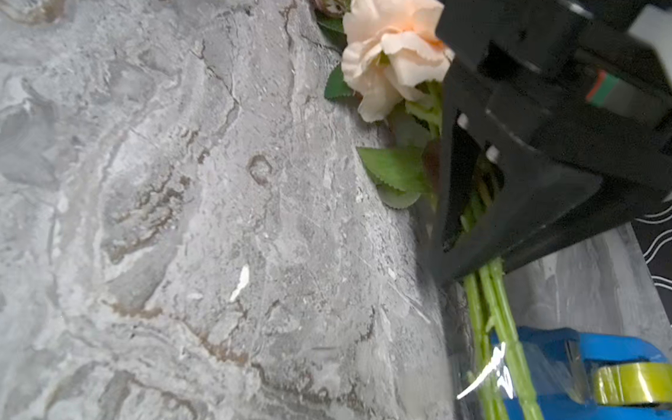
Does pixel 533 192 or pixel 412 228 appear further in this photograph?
pixel 412 228

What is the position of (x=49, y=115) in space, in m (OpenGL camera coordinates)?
(-0.094, 0.028, -0.141)

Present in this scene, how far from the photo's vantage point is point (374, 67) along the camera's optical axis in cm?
19.7

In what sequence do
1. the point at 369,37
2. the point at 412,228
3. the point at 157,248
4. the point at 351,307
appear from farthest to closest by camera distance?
the point at 412,228 → the point at 369,37 → the point at 351,307 → the point at 157,248

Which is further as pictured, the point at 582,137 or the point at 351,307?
the point at 351,307

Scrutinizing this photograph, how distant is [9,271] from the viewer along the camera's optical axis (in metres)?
0.115

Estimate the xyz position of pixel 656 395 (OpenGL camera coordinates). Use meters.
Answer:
(0.162, -0.087, -0.182)

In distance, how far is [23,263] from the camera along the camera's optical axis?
0.117 metres

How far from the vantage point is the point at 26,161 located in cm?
13.1

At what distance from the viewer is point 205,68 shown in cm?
18.8

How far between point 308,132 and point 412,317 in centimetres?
10.0

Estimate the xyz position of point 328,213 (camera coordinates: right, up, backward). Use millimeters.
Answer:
(-3, -2, -189)

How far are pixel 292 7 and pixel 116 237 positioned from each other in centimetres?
16.8

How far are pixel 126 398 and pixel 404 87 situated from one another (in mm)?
162

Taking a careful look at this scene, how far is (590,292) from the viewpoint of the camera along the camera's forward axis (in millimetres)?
314

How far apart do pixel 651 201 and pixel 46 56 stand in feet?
0.691

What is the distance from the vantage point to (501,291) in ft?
0.497

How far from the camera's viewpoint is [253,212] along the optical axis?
0.546 feet

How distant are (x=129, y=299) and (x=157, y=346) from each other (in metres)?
0.016

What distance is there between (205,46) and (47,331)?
0.131 m

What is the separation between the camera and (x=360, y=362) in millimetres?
161

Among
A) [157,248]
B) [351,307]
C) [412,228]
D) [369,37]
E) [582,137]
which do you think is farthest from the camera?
[412,228]

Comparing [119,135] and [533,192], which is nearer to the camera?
[533,192]
